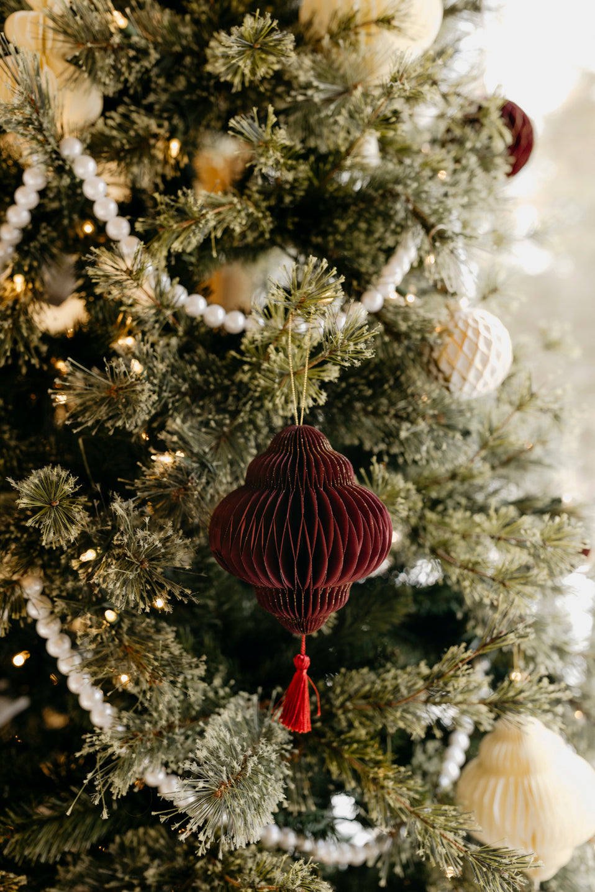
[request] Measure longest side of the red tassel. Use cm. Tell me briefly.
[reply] Roughly 5.4 centimeters at its longest.
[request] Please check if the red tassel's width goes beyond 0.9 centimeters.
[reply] Yes.
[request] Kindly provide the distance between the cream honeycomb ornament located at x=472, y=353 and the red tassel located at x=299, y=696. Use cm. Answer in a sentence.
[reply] The distance is about 23.9 centimeters.
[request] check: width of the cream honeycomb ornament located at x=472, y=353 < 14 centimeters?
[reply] Yes.
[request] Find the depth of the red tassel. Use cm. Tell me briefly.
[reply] 34.9 centimeters from the camera.
